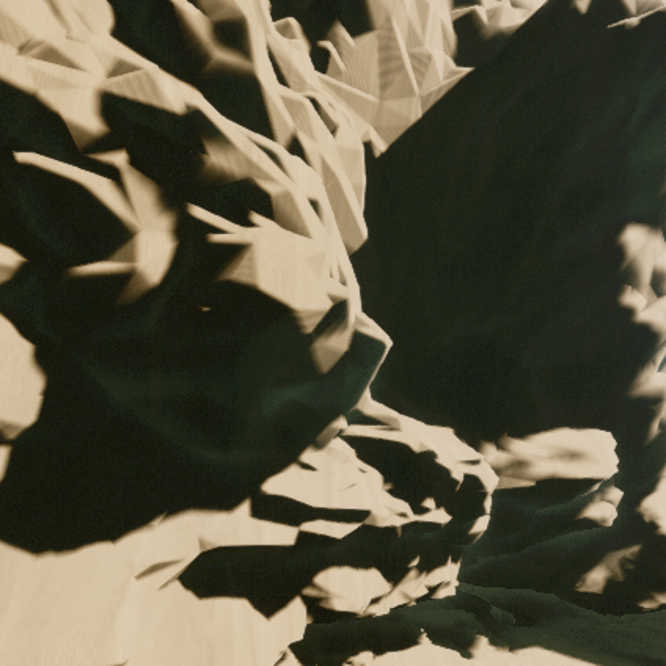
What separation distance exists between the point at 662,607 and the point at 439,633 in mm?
11460

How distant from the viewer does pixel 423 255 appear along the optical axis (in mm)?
21677

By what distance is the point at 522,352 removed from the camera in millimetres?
24476

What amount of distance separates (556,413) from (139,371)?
2184 cm

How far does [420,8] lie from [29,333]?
17.7 m

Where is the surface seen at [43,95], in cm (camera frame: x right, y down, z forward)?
(-447, -363, 877)

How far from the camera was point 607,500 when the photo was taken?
24474 millimetres

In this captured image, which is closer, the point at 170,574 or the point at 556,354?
the point at 170,574

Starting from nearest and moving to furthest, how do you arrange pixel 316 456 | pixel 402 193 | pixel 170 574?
pixel 170 574, pixel 316 456, pixel 402 193

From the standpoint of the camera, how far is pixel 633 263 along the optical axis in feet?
78.8

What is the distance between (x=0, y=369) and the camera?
783 cm

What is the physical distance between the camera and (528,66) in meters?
21.0

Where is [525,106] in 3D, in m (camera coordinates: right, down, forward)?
(8.01, -9.23, 21.29)

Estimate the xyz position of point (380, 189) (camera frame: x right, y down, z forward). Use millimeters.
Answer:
(1849, -5187, 19191)

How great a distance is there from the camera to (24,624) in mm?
6810

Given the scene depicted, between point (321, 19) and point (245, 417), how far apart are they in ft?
43.5

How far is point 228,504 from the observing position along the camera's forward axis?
37.6ft

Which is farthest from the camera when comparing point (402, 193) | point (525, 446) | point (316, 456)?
point (525, 446)

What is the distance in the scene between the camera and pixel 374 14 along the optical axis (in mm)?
17924

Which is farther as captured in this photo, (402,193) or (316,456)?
(402,193)

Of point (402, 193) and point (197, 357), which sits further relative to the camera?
point (402, 193)

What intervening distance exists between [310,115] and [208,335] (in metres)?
8.10

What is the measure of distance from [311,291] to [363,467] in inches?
307
